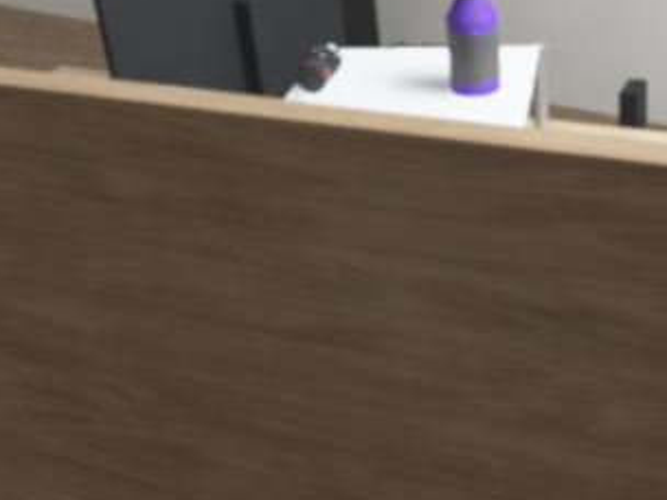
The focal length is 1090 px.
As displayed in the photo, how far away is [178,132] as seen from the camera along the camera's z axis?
0.551 meters

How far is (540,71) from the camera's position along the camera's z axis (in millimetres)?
1217

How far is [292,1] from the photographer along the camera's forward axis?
1.523 metres

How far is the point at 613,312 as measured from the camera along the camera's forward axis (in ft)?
1.572

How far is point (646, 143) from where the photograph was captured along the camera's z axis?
0.448m

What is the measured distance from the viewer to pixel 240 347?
0.610m

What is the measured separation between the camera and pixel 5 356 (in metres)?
0.721

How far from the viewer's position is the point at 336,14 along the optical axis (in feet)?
5.411

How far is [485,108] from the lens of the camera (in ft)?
3.540

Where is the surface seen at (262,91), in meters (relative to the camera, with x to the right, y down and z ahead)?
(-0.093, -0.208, 1.431)
